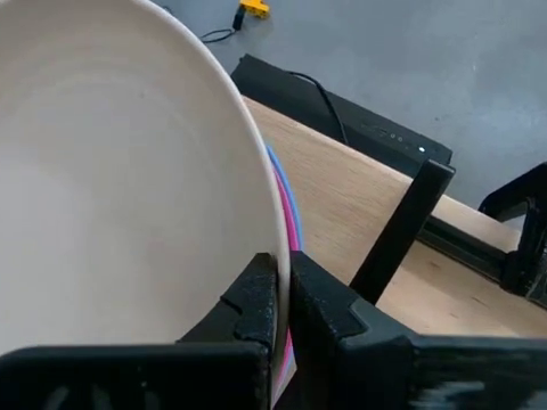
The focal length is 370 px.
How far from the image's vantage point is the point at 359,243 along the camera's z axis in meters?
0.172

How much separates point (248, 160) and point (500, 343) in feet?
0.305

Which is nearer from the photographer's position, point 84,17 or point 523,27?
point 84,17

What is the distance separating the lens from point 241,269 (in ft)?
0.428

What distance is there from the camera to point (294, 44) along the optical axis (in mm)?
1335

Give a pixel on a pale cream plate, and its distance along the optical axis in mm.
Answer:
(68, 195), 168 mm

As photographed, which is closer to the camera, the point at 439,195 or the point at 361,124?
the point at 439,195

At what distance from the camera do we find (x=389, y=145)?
70.5 centimetres

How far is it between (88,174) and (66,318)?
67mm

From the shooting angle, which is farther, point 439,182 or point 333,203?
point 333,203

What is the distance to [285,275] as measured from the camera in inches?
3.65

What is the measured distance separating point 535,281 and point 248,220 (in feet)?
0.758

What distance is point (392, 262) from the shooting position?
5.56 inches

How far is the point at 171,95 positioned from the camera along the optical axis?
0.458ft

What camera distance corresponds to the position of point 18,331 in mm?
163

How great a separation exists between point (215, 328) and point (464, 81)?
1.357 m

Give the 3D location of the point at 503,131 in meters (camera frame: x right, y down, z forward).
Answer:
(0.683, -0.220, 1.151)

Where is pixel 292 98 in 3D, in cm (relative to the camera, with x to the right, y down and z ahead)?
(3.8, -22.0, 76.9)
